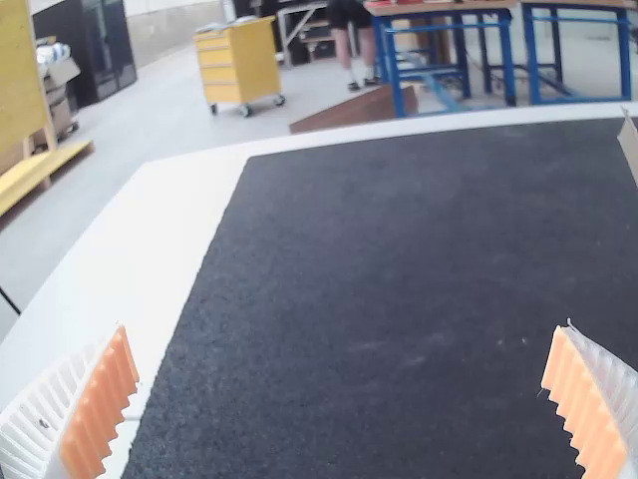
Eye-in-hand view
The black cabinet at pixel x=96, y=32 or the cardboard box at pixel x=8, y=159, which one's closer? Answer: cardboard box
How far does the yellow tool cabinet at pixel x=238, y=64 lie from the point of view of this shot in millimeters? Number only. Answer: 4722
